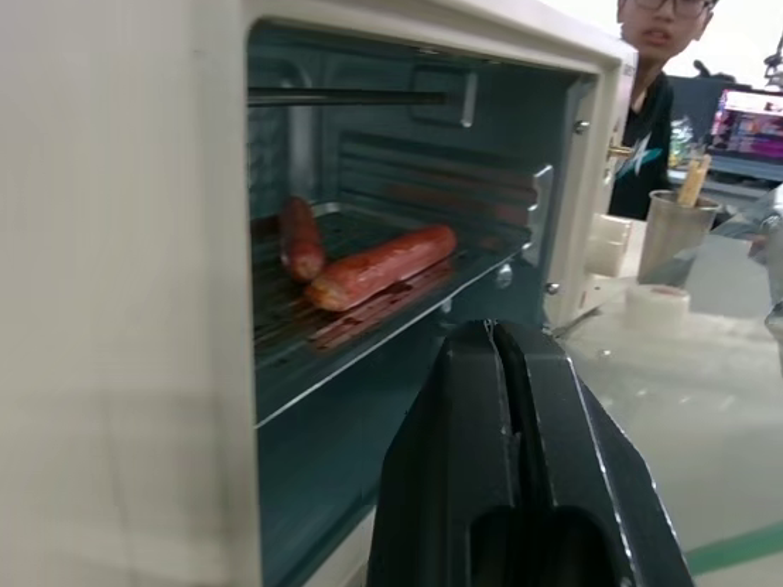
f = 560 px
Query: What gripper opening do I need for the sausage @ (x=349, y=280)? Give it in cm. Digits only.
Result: 2.3
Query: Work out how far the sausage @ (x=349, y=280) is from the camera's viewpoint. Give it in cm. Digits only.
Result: 29.4
